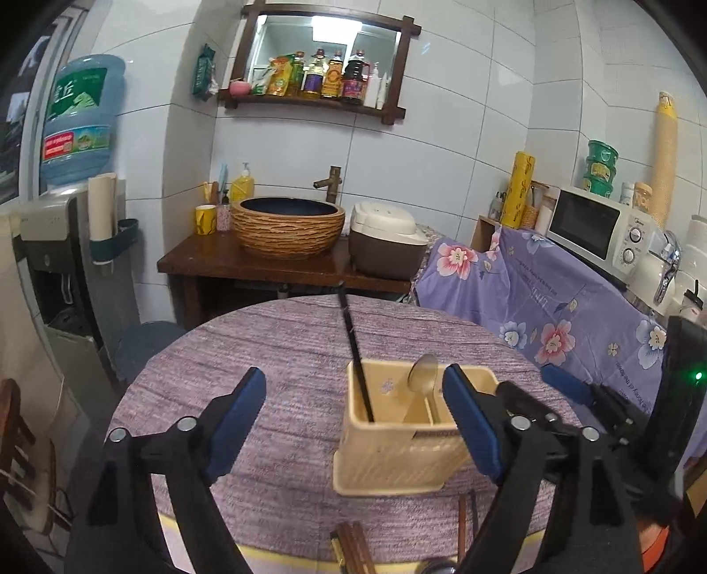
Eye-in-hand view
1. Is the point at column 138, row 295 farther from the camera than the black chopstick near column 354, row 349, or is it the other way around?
point at column 138, row 295
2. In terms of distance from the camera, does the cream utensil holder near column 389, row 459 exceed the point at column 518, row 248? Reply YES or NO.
NO
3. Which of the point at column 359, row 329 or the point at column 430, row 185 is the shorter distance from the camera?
point at column 359, row 329
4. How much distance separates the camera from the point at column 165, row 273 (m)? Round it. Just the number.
0.68
